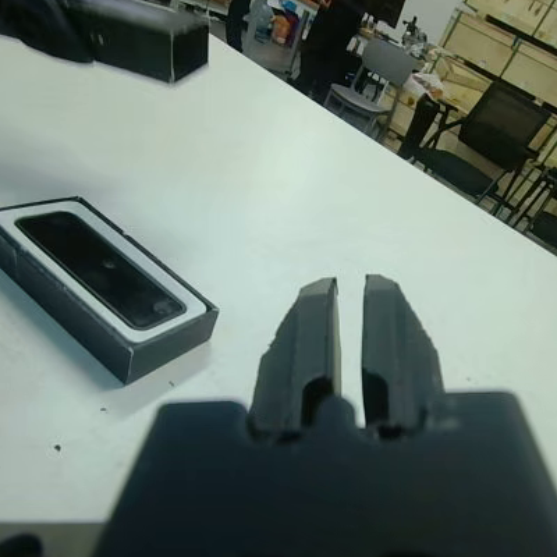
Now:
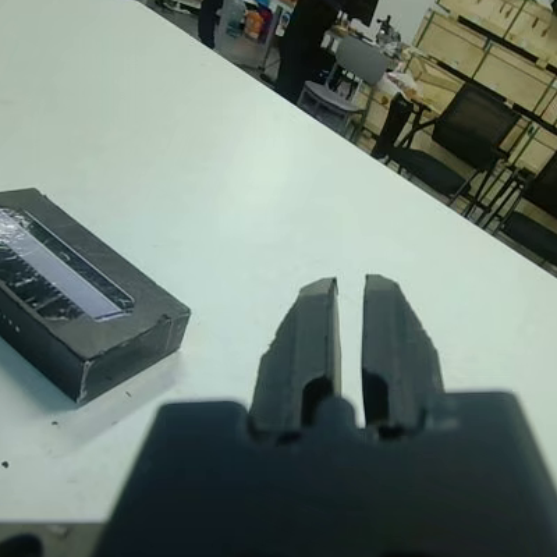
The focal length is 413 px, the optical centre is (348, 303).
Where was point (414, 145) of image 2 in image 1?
[440, 145]
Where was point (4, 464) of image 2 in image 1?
[57, 447]
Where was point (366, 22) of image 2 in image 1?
[392, 24]
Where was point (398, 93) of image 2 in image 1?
[425, 94]
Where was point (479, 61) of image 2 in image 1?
[508, 60]
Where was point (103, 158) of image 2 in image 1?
[142, 161]
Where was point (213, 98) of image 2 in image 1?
[243, 102]
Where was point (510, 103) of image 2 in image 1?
[539, 102]
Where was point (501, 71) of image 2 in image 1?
[531, 69]
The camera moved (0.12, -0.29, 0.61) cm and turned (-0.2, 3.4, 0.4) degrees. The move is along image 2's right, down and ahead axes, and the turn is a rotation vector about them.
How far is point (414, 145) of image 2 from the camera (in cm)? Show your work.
Match in image 1: (440, 145)
Lens distortion: small
Without the rotation = (440, 145) rotated by (0.2, -3.4, -0.4) degrees = (414, 145)
Shift in x = 414 - 414 = 0 px, too small to triangulate
Depth by eye ~ 294.5 cm
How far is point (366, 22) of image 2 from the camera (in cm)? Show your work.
Match in image 1: (392, 24)
Lens distortion: small
Without the rotation = (392, 24) rotated by (0.2, -3.4, -0.4) degrees = (365, 23)
Shift in x = 365 - 366 = -1 px, too small to triangulate
Depth by eye ~ 319.7 cm
